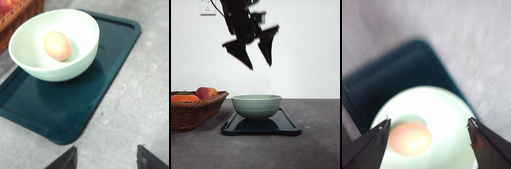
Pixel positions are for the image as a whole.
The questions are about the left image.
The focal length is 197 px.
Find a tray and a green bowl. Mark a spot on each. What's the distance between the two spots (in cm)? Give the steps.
Tray: at (63, 110), depth: about 29.1 cm
Green bowl: at (61, 72), depth: about 26.8 cm
Offset in the image plane: about 5.2 cm
Depth offset = 29.1 - 26.8 = 2.3 cm
Straight-line distance = sqrt(offset in the image plane^2 + depth offset^2) = sqrt(5.2^2 + 2.3^2) = 5.7 cm
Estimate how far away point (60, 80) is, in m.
0.292
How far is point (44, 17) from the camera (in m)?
0.324
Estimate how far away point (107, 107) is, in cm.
29.2
